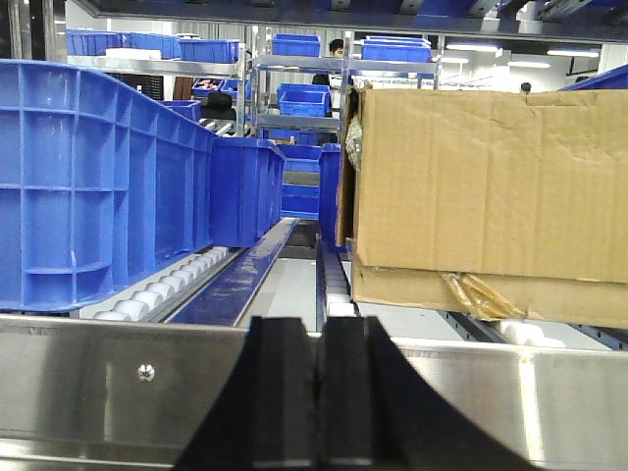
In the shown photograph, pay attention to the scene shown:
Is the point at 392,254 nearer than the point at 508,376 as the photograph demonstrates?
No

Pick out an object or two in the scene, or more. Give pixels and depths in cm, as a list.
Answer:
- cardboard box [481,196]: 41.1 cm
- large blue bin [88,186]: 33.3 cm

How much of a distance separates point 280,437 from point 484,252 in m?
0.37

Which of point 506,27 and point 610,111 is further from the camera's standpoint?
point 506,27

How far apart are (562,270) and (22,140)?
1.340ft

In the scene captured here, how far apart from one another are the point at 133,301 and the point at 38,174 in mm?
125

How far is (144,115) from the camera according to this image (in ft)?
1.35

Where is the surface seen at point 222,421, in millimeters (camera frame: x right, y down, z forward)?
(-16, 33, 81)

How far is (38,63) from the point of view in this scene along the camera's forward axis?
0.985 feet

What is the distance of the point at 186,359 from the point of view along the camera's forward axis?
0.839ft

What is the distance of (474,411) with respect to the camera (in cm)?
26.6

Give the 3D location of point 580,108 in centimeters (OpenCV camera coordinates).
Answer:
(21.0, -9.3, 40.1)

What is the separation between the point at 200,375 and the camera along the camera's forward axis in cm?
25.4

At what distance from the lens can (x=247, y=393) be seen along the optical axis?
0.286 ft

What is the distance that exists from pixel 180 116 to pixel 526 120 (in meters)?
0.33

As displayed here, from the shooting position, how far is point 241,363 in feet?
0.32

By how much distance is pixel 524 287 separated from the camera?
0.41 metres

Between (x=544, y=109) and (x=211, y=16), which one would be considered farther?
(x=211, y=16)
